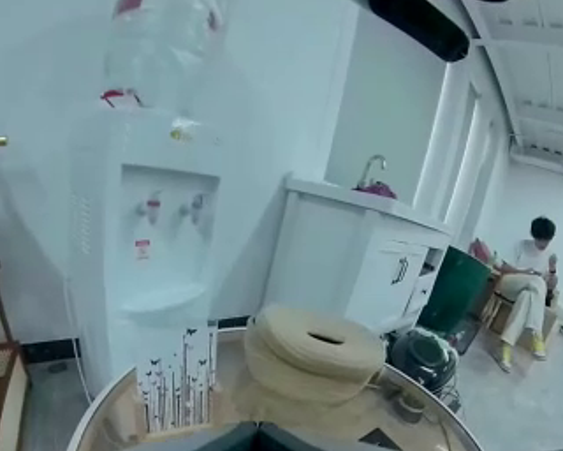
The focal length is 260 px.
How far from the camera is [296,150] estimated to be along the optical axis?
4.154 feet

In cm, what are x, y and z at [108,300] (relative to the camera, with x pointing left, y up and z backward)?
(35.2, -13.9, -45.9)

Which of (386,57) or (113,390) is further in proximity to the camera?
(386,57)

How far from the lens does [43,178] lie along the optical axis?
67.3cm

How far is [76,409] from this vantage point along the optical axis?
1.864ft

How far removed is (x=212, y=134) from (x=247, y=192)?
558 millimetres

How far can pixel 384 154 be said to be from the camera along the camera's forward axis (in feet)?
6.155

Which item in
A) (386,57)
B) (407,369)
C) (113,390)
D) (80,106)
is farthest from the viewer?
(386,57)

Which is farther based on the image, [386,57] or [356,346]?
[386,57]

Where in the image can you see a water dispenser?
(153, 243)

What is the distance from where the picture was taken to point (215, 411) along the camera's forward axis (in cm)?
26.2

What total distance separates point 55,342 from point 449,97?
3.398m

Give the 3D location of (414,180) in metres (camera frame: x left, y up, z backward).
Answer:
(-1.193, 0.437, -2.366)

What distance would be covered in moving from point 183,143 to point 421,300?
1.532 metres

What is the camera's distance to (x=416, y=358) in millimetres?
1029

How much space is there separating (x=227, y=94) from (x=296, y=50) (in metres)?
0.410

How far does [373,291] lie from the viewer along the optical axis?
42.08 inches

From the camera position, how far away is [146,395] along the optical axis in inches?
8.76
